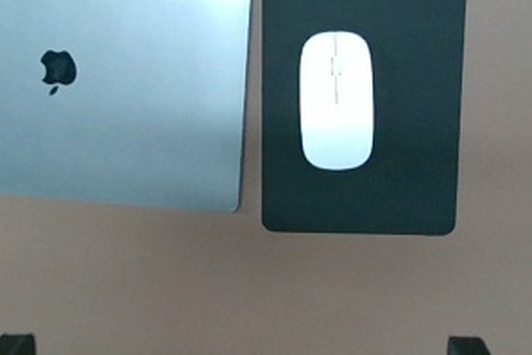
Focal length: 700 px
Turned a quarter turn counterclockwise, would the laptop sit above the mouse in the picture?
No.
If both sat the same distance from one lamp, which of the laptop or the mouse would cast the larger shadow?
The laptop.
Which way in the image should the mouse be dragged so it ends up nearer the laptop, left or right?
Left.
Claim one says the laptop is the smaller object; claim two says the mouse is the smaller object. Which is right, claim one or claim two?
Claim two.
